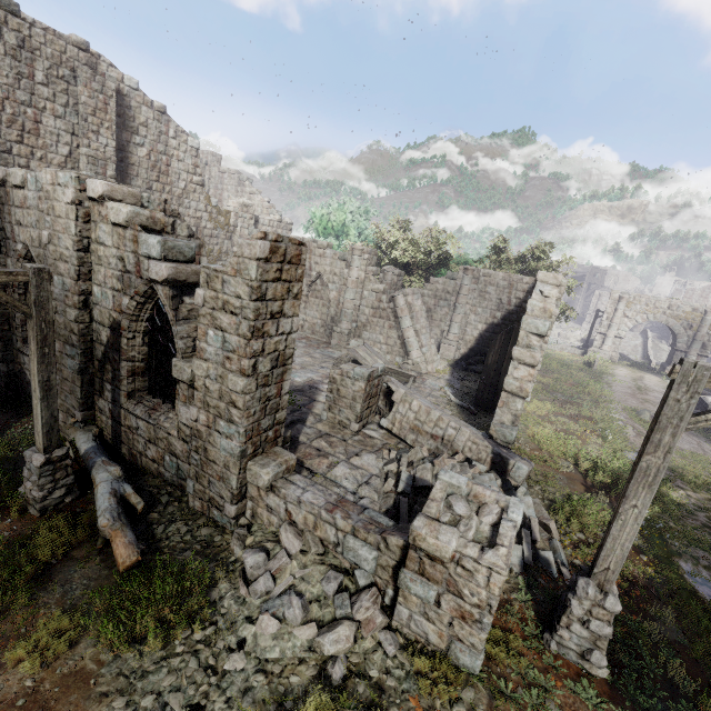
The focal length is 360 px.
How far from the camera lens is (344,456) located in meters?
9.95

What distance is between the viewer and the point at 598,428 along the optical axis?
1498 cm

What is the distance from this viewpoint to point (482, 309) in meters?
22.7

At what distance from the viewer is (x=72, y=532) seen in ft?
21.0

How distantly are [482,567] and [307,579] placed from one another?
2.82m

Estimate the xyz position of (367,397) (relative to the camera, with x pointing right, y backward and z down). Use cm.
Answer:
(37, -1126, 132)

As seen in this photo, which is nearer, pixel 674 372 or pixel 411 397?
pixel 674 372

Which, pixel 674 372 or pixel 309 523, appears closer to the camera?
pixel 674 372

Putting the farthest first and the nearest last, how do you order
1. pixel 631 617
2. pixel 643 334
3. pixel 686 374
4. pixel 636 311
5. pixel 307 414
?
pixel 643 334, pixel 636 311, pixel 307 414, pixel 631 617, pixel 686 374

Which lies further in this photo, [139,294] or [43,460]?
[139,294]

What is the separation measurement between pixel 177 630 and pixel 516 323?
17028 mm

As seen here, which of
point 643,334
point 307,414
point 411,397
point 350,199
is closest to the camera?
point 411,397

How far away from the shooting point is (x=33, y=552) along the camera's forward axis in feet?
19.5

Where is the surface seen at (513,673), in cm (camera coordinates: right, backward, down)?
(226, -509, 455)

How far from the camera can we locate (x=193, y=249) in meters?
7.79

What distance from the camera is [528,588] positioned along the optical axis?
663cm

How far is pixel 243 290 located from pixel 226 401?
2095 millimetres

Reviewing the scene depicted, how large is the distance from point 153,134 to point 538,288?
19.9 metres

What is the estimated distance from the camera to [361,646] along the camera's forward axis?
17.0 ft

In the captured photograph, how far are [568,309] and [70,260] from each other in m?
27.8

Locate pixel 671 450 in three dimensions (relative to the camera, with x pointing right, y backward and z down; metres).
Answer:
(4.15, -4.67, 1.25)

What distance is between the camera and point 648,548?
26.6 ft

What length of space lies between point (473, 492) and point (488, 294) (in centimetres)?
1888
